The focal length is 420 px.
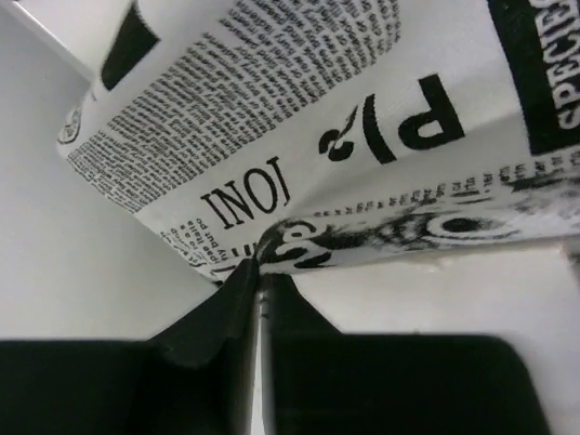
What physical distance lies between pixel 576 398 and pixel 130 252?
0.349m

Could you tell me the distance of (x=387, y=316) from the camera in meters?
0.281

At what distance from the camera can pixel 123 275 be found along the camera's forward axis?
1.012 ft

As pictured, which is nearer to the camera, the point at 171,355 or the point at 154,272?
the point at 171,355

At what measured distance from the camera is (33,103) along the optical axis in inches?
9.76

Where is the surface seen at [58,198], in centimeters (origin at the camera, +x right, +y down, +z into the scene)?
(-15.1, -1.3, 26.9)

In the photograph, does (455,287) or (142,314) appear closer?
(455,287)

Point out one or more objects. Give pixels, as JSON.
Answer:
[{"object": "printed cloth", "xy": [363, 118]}]

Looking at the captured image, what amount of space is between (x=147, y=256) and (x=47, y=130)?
11.5cm

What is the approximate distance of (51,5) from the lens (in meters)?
0.151

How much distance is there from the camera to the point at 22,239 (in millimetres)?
254

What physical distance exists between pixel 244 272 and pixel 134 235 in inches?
8.34

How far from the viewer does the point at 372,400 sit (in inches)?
1.20

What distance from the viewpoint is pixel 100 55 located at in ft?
0.549

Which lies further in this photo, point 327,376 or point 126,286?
point 126,286

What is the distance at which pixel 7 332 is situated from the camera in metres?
0.246

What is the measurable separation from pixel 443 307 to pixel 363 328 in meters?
0.074

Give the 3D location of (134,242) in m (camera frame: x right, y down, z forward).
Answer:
(-0.117, 0.019, 0.312)
